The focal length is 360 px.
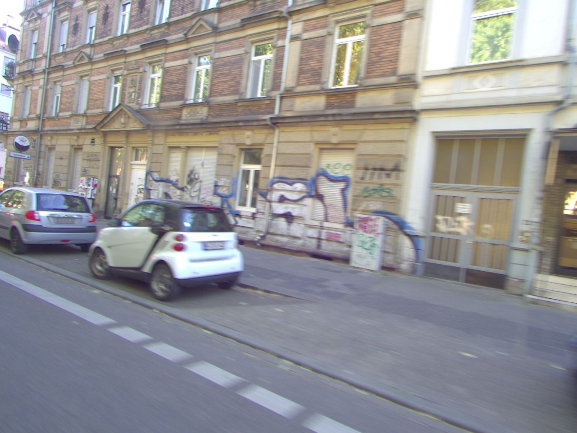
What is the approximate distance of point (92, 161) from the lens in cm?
1949

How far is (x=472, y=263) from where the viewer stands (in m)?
8.81

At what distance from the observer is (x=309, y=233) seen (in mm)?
11363

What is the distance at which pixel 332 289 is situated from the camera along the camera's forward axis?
7.13 metres

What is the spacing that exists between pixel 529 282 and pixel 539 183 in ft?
7.22

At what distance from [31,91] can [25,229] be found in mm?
20473

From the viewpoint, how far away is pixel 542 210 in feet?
25.5

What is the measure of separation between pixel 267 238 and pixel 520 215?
24.5 feet

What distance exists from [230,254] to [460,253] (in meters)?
6.04

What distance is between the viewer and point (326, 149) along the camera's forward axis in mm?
11441

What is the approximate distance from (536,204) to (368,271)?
428cm

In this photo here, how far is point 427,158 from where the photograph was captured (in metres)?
9.34

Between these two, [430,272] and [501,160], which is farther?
[430,272]

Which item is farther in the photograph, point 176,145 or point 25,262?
point 176,145

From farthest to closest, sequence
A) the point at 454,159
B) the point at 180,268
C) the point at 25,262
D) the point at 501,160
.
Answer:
the point at 454,159 > the point at 501,160 > the point at 25,262 > the point at 180,268

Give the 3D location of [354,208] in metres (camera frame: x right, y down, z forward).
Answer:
(1.96, -0.24, 10.40)

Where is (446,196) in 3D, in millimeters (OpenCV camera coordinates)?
(4252, -511, 9294)

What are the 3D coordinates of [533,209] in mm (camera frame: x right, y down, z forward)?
(5660, -156, 7883)

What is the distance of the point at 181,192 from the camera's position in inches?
611

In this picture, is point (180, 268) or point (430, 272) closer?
point (180, 268)

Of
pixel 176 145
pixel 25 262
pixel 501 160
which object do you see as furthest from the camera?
pixel 176 145

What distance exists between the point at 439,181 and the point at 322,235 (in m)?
3.74

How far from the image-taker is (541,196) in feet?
25.3
